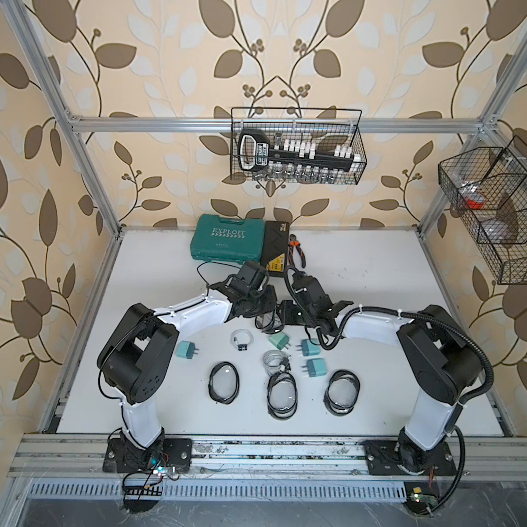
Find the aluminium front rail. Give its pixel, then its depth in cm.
(282, 455), 76.9 cm
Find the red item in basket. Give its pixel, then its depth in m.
(470, 203), 0.827 m
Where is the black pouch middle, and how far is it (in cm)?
(283, 384), 86.2 cm
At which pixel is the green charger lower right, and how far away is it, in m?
(316, 367), 0.875 m
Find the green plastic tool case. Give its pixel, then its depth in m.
(214, 236), 1.142 m
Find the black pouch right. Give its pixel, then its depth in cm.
(339, 397), 83.4 cm
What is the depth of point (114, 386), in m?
0.527
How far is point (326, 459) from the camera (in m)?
0.764
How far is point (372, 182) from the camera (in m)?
1.105
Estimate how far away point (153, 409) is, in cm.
60.1
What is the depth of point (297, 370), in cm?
88.7
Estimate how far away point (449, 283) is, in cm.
112.6
